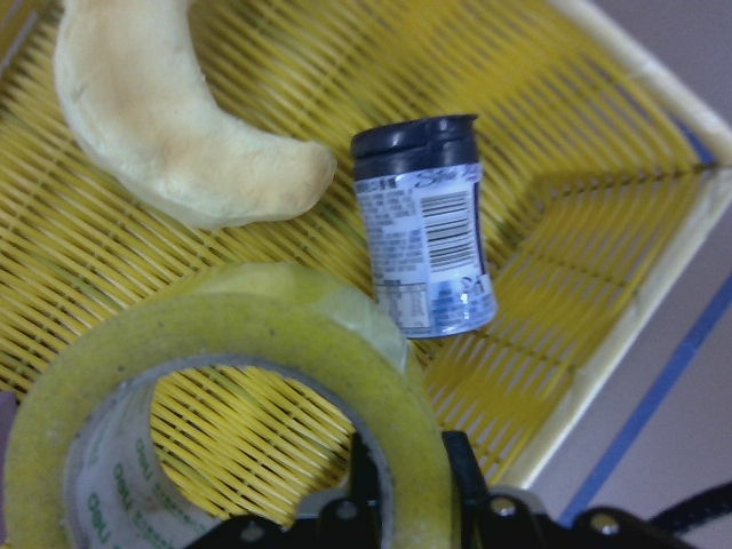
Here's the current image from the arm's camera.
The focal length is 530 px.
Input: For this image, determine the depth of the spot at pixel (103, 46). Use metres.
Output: Approx. 0.176 metres
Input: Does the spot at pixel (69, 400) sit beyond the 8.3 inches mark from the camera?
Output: No
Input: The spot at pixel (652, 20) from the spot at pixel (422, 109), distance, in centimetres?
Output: Approx. 11.5 centimetres
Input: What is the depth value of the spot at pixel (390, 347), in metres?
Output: Approx. 0.137 metres
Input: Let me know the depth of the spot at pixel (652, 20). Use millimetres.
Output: Approx. 240 millimetres
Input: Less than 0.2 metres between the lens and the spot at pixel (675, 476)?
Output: No
